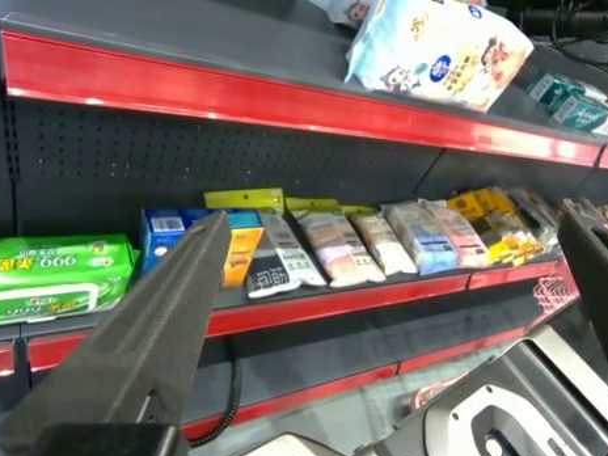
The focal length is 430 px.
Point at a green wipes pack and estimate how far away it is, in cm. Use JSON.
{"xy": [20, 279], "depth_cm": 51.5}
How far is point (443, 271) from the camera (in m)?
1.015
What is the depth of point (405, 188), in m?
1.106
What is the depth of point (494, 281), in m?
1.179
